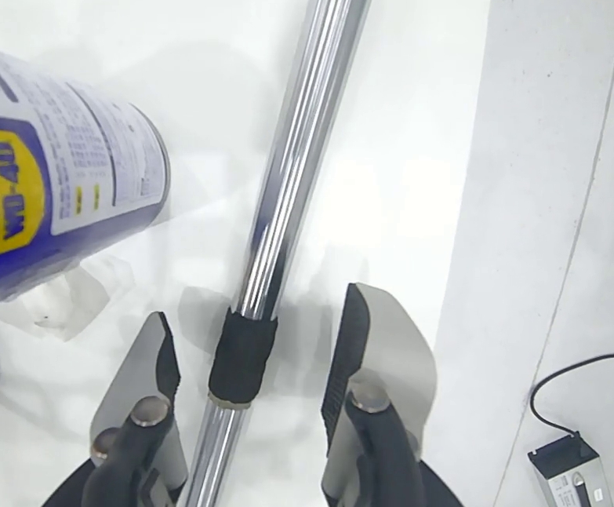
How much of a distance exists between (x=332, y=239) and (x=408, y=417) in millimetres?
66

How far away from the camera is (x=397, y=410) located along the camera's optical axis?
82mm

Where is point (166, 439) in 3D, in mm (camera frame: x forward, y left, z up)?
(74, 30, -40)

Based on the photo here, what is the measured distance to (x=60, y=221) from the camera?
0.209ft

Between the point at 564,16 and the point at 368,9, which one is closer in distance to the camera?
the point at 368,9

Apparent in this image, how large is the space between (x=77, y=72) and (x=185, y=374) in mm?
113

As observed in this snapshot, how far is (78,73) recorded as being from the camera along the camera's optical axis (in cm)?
11.6

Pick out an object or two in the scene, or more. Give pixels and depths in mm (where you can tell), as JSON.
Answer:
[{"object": "small clear plastic scrap", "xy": [77, 297]}, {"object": "blue spray can", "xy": [13, 173], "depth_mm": 51}, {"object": "short black band", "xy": [244, 357]}]

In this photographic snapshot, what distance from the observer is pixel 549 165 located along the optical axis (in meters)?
0.736

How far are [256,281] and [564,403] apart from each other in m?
0.952

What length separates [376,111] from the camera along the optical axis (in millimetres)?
125

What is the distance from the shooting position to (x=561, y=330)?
0.790 metres

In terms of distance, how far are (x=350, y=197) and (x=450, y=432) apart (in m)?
0.861

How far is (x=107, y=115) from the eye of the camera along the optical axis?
3.39 inches

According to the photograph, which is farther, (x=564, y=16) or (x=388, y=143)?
(x=564, y=16)

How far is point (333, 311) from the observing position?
0.464 ft

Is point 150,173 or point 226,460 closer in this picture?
point 150,173

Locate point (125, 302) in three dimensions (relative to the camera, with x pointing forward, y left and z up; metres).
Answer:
(0.136, 0.069, -0.020)
